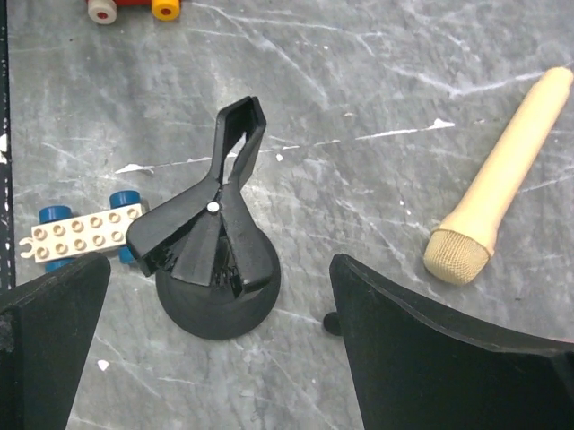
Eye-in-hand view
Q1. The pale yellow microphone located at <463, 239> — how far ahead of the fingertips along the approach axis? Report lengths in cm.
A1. roughly 10.3 centimetres

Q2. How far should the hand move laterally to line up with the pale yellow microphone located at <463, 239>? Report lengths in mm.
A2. right 191 millimetres

